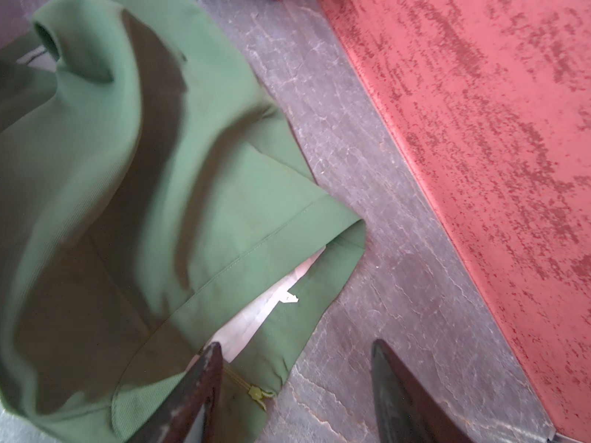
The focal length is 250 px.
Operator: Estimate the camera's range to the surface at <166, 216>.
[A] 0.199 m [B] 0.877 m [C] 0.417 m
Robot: [A]
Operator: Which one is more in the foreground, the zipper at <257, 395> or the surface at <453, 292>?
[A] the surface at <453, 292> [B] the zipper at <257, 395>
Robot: [B]
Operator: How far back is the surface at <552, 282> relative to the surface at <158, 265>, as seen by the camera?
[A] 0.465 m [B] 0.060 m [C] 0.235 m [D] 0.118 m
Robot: [D]
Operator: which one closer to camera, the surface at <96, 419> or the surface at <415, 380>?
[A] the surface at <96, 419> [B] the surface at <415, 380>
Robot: [B]
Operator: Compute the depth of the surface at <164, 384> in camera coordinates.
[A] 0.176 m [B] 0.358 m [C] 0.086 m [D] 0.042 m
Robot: [A]
